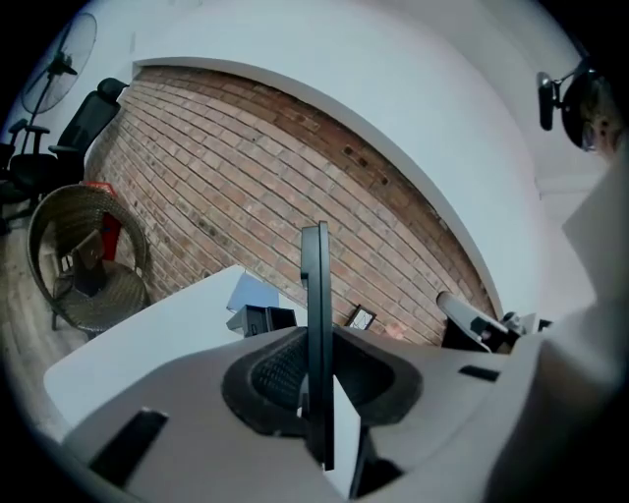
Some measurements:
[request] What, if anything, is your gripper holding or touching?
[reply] Nothing that can be clearly seen.
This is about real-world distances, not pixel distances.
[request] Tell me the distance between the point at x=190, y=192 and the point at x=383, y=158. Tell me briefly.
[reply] 33 inches
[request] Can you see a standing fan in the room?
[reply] Yes, there is a fan in the upper left of the view.
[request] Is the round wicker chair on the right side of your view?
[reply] No, the round wicker chair is on the left side.
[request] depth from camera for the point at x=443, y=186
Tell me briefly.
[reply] I'd estimate 17 inches.
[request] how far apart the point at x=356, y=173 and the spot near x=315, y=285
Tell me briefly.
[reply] Estimated: 22 inches.
